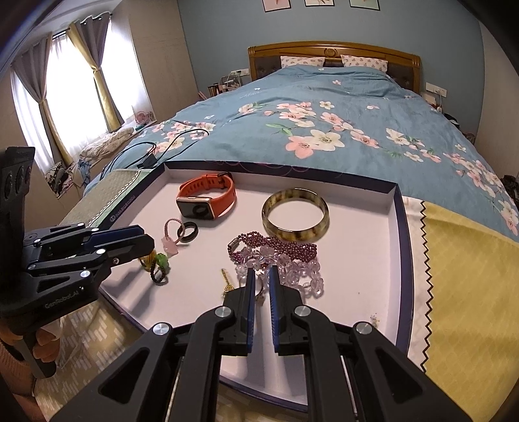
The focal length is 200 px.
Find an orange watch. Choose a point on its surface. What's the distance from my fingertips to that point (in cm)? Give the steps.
Where the fingertips would meet: at (262, 279), depth ≈ 12.9 cm
Orange watch: at (208, 198), depth ≈ 18.4 cm
Forward = object depth - fingertip depth = 18.4 - 12.9 = 5.5 cm
Right of the fingertips ≈ -5.1 cm
Down from the fingertips ≈ -6.1 cm
Distance = √(forward² + right² + down²) = √(5.5² + (-5.1)² + (-6.1)²) = 9.7 cm
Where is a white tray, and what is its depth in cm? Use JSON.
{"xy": [402, 227], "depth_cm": 12.8}
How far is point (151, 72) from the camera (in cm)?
155.5
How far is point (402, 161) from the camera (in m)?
0.365
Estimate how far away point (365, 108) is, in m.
0.692
